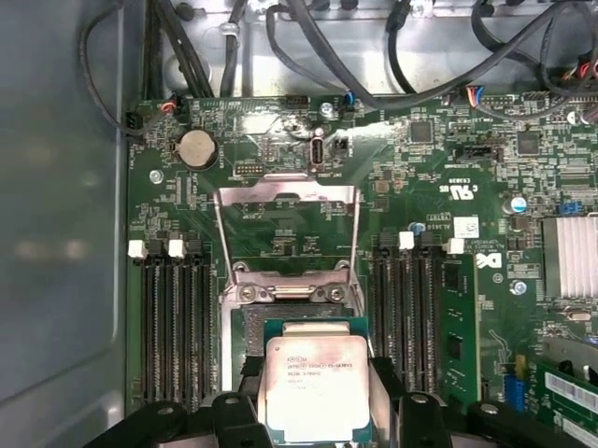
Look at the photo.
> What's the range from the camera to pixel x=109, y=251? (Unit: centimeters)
19.0 centimeters
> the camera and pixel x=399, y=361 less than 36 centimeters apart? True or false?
True
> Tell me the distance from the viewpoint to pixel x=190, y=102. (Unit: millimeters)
207 millimeters
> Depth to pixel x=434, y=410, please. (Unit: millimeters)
102 millimeters
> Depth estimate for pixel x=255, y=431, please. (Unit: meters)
0.092 meters
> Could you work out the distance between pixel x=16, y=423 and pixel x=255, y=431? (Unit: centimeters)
9.5 centimeters
